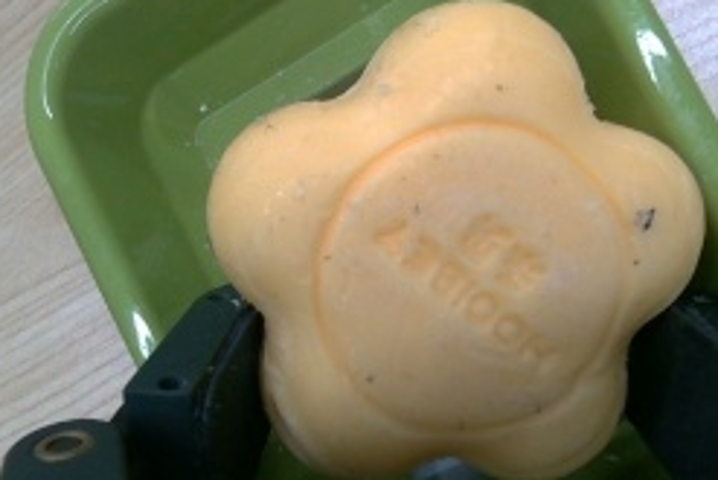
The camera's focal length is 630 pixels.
Q1. Find the depth of the orange flower-shaped soap bar at (454, 228). Report lengths in millimetres. Don't use digits.
A1. Sixty-four millimetres

Q2. Grasp planning: width of the orange flower-shaped soap bar at (454, 228)? Report lengths in millimetres. Don't use digits.
A2. Fifty-one millimetres

